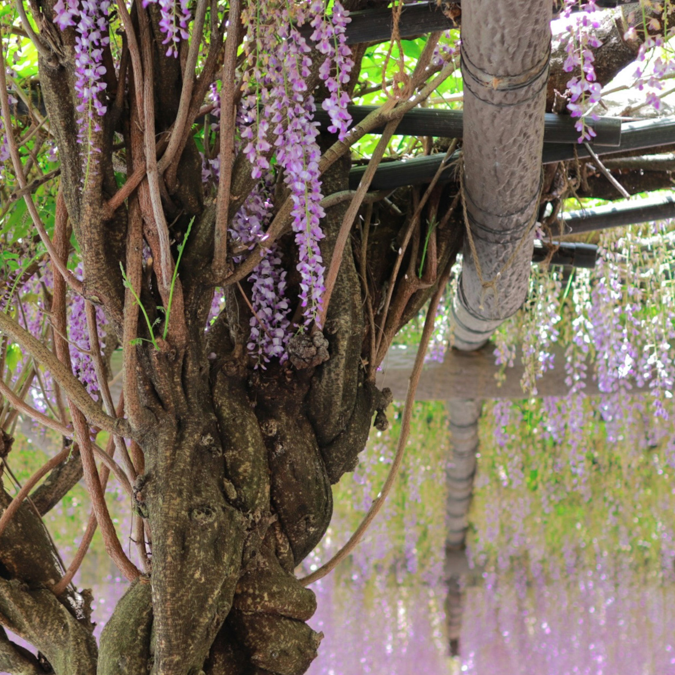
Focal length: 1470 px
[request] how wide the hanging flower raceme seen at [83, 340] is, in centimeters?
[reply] I'd say 7.5 cm.
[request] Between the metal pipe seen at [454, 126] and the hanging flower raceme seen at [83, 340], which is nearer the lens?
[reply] The nearer one is the metal pipe.
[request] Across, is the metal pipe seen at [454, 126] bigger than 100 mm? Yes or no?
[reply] No
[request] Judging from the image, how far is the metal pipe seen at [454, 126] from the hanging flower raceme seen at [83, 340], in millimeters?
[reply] About 1046 mm, straight-line.
